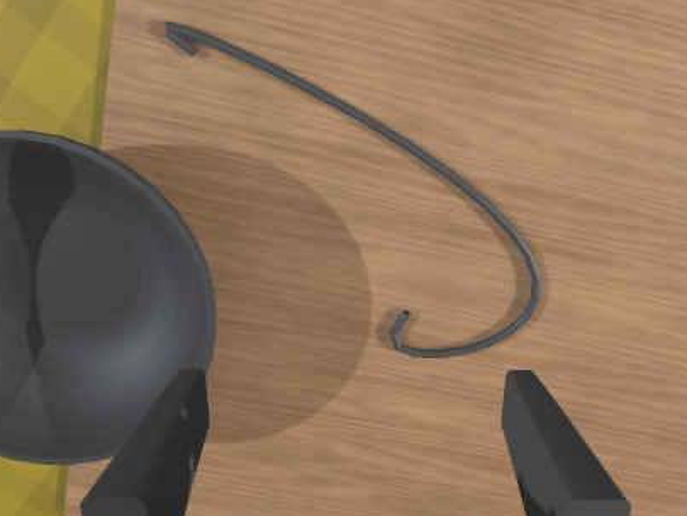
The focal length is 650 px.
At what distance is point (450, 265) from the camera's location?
0.30m

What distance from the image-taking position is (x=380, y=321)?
318 millimetres

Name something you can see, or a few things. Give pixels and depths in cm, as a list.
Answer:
- bowl (26, 292): 31.1 cm

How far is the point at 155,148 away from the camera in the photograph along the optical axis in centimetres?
28.7

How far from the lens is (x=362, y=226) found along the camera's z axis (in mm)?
299

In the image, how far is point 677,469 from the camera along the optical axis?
1.141 ft

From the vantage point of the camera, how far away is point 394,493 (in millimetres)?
358

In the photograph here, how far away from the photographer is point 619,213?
293 millimetres

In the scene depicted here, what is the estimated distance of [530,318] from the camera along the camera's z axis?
311 millimetres
